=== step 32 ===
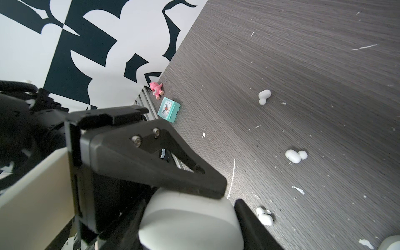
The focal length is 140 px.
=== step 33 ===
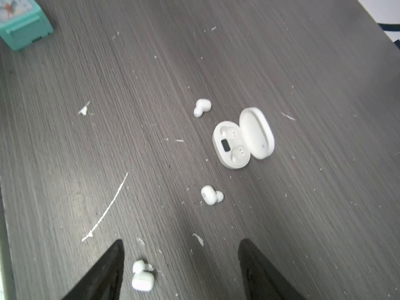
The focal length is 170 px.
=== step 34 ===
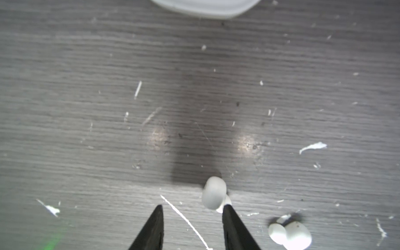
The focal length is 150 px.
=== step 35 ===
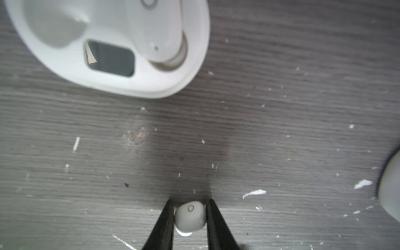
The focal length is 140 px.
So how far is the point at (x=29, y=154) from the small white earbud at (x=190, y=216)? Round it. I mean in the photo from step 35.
10 centimetres
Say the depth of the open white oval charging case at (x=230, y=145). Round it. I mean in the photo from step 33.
22 centimetres
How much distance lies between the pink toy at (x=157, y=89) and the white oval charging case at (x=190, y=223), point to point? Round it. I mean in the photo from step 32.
48 centimetres
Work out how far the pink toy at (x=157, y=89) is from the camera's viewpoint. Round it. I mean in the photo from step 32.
50 centimetres
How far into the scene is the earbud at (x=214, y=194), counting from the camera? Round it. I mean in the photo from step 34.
10 centimetres
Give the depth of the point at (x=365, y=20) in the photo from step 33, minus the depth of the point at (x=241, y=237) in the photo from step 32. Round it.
34 centimetres
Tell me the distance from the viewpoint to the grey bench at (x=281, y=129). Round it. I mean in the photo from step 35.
8 centimetres
